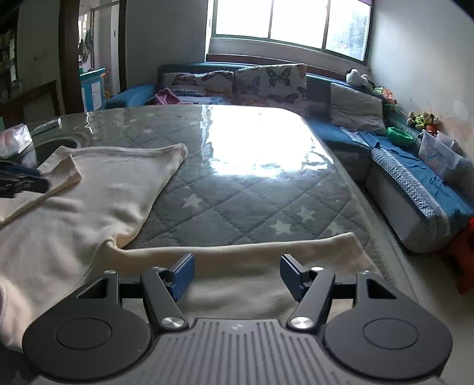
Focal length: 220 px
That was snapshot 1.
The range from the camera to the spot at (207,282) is 0.169 m.
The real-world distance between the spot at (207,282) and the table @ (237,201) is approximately 0.108 m.
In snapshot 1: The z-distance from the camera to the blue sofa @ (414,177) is 1.045 m.
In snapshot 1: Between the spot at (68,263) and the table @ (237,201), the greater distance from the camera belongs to the table @ (237,201).
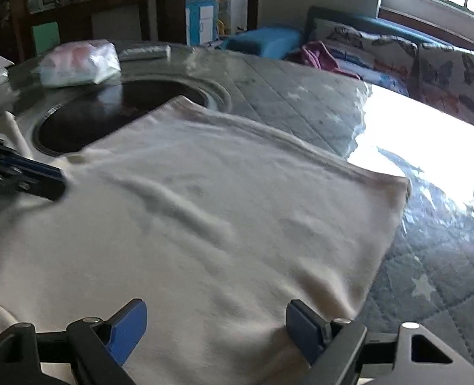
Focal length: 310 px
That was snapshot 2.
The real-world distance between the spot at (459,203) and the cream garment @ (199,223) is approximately 0.264 m.
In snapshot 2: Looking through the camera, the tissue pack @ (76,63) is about 0.437 m away.
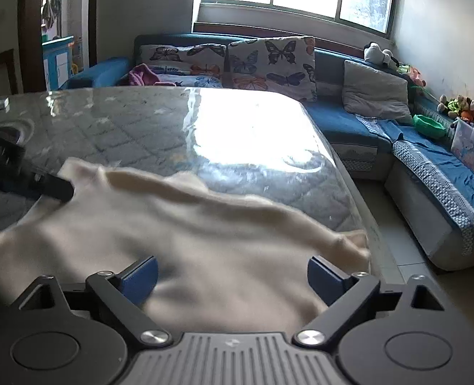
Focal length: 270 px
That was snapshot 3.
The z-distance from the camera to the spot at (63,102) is 0.468 m.
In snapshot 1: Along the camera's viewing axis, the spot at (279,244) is 0.195 m out.
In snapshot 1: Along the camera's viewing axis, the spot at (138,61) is 1.582 m out.
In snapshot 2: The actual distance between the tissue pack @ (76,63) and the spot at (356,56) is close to 1.496 m.
